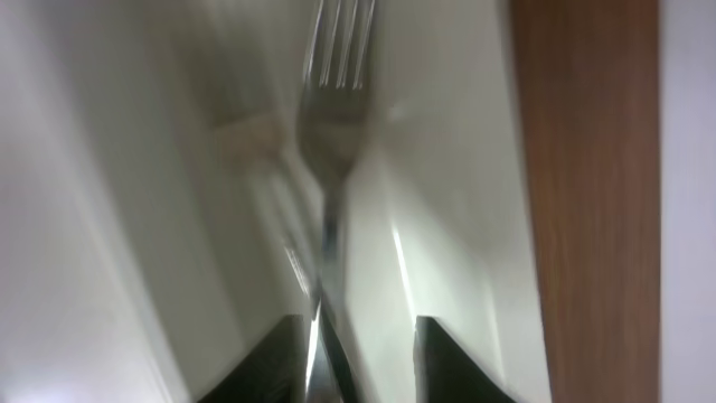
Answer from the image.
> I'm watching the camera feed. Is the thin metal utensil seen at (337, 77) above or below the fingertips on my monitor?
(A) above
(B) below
(A) above
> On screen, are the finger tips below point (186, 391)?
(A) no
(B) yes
(A) no
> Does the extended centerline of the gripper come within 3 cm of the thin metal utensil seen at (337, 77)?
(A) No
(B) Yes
(A) No
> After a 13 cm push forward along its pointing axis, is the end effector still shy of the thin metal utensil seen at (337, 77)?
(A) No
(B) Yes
(A) No
